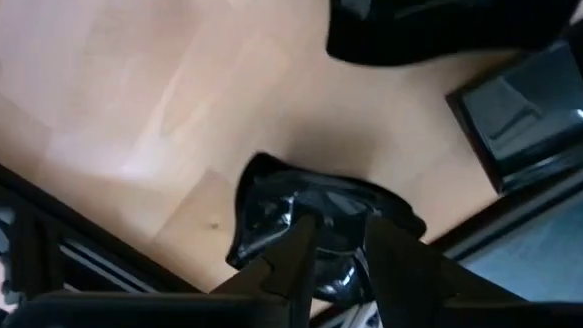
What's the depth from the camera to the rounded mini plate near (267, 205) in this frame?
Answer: It's 18.9 cm away.
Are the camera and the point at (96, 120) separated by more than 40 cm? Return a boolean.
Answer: False
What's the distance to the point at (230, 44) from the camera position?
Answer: About 17.6 cm from the camera.
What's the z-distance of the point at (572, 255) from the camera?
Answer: Depth: 19.9 cm.
